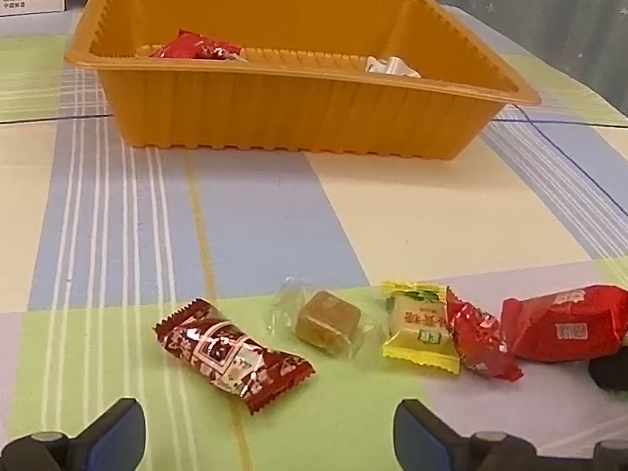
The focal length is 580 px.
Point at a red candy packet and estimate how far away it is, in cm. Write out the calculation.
Location: (198, 333)
Edge pixels: (176, 311), (285, 391)
Apparent size = √((285 − 176)² + (391 − 311)²) = 135 px
Real size ≈ 5.0 cm
Distance from the camera = focal length × real size ÷ apparent size = 580 × 5.0 ÷ 135 = 21.5 cm
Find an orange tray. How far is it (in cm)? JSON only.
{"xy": [305, 92], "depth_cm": 30.0}
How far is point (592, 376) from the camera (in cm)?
22.1
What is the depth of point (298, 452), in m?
0.185
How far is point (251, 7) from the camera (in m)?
0.435
